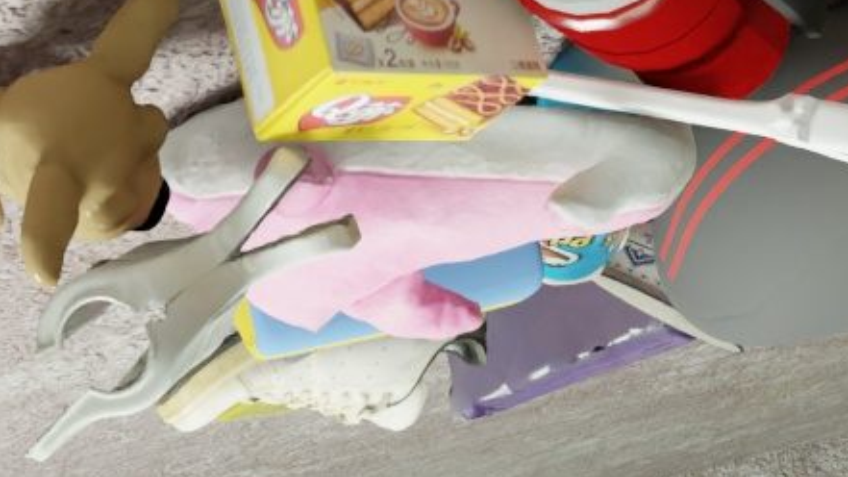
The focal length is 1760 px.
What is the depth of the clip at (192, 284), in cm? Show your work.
Endpoints: (27, 454), (358, 233)
Real size ≈ 15.6 cm
Apparent size = √((358 - 27)² + (454 - 233)²) = 398 px
Depth = focal length × real size / apparent size = 1760 × 15.6 / 398 = 69.0 cm
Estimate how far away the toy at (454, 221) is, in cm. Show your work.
Endpoints: (160, 171), (692, 177)
Real size ≈ 24.4 cm
Apparent size = √((692 - 160)² + (177 - 171)²) = 532 px
Depth = focal length × real size / apparent size = 1760 × 24.4 / 532 = 80.7 cm
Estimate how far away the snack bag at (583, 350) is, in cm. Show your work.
Endpoints: (455, 415), (681, 332)
Real size ≈ 17.4 cm
Apparent size = √((681 - 455)² + (415 - 332)²) = 241 px
Depth = focal length × real size / apparent size = 1760 × 17.4 / 241 = 127.1 cm
